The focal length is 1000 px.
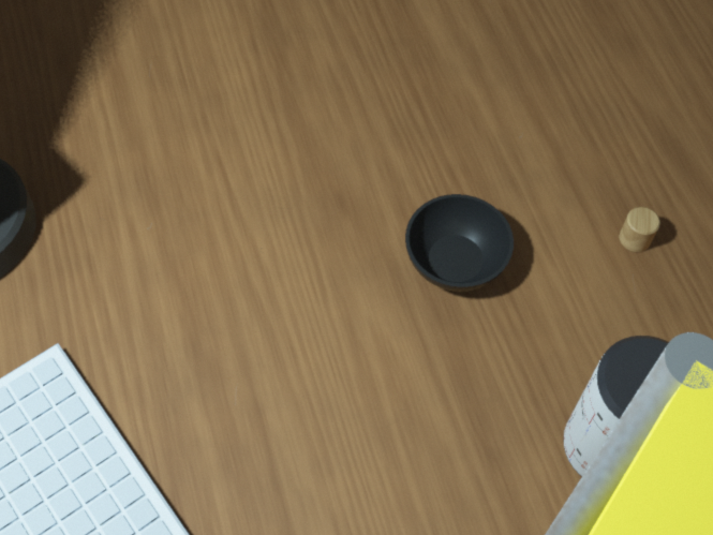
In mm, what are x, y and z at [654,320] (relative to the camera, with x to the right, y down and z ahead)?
(234, 41, 778)

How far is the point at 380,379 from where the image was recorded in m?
0.752

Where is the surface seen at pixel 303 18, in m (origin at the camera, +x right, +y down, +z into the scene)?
(-0.049, -0.232, 0.932)

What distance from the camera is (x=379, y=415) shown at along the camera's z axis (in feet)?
2.421

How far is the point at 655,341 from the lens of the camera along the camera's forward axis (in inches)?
24.96

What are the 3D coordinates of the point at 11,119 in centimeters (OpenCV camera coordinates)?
(-29.9, -12.8, 87.1)

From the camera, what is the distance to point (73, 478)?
69.6 centimetres

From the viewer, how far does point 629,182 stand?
0.843 m

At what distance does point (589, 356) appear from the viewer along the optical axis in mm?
762

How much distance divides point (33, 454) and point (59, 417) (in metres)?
0.031

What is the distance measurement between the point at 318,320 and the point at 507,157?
0.734 feet

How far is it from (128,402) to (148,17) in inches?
15.07

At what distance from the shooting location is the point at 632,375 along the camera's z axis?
622mm

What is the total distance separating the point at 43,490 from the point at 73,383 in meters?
0.081

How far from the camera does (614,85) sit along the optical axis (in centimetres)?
89.6

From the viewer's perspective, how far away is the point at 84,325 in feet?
2.538
